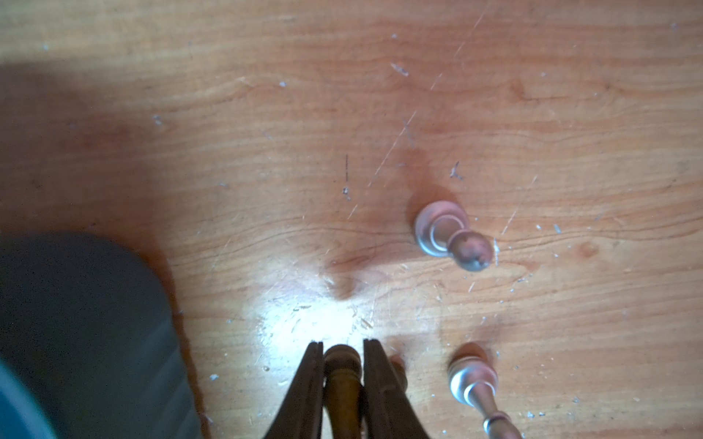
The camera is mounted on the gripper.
**Question:** How far laterally do the gripper fingers have to travel to be aligned with the box at pixel (75,322)?
a: right: 3.4 inches
b: left: 3.4 inches
**Answer:** b: left: 3.4 inches

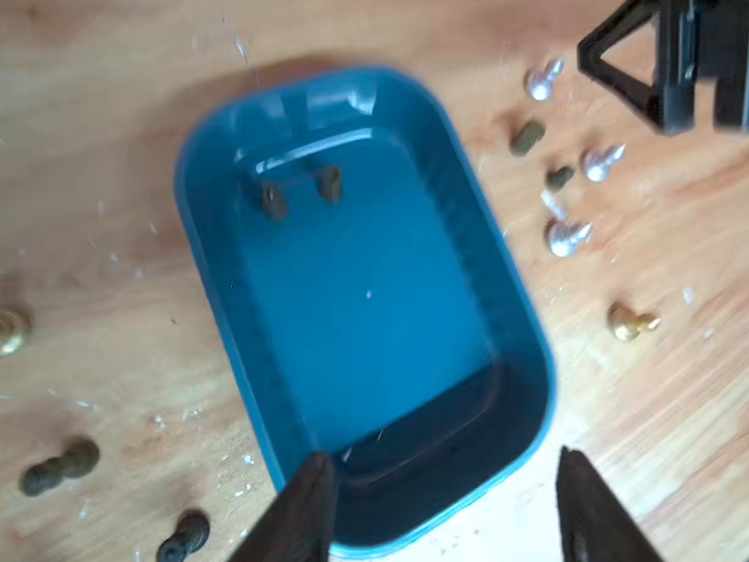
**Question:** How far laterally do the gripper fingers have to travel to be aligned with the box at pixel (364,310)?
a: right: 2.0 inches
b: left: 2.0 inches
**Answer:** b: left: 2.0 inches

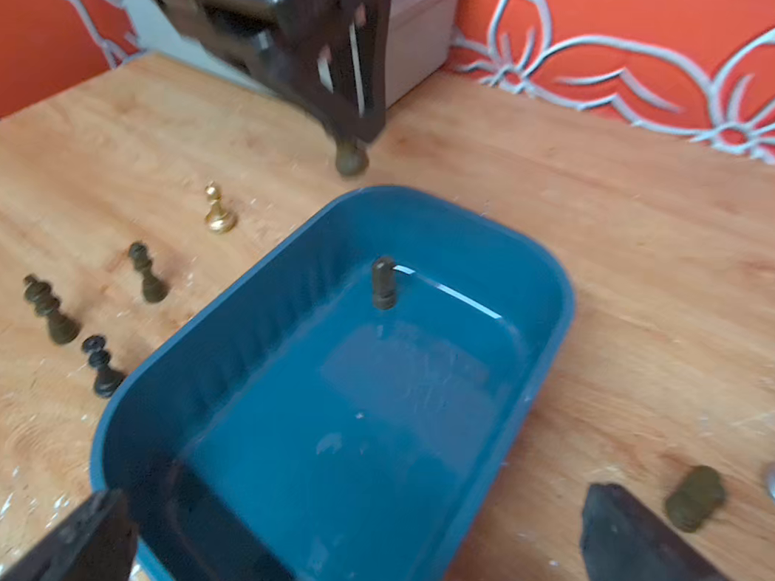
**Question:** How far laterally do the gripper fingers have to travel to be aligned with the gold pawn at pixel (219,210)?
a: right: 4.7 inches
b: left: 4.7 inches
**Answer:** b: left: 4.7 inches

